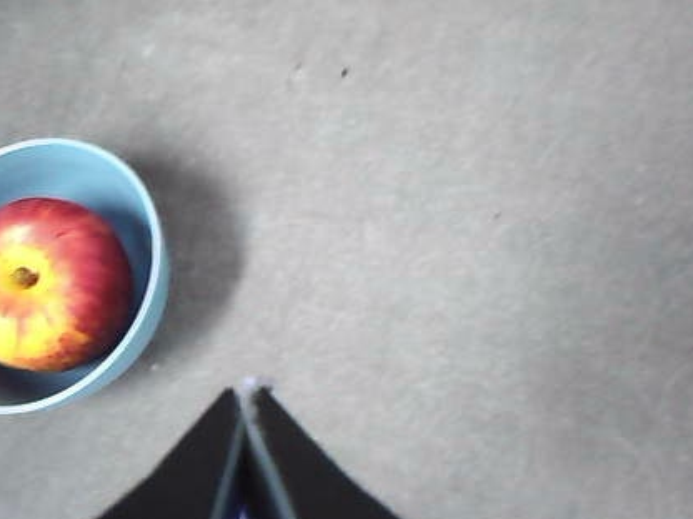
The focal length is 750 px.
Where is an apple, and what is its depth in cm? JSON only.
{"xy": [40, 273], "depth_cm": 31.3}
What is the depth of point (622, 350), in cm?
30.4
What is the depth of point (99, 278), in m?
0.314
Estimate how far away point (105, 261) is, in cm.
31.8
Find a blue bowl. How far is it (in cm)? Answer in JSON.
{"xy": [85, 173], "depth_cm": 35.1}
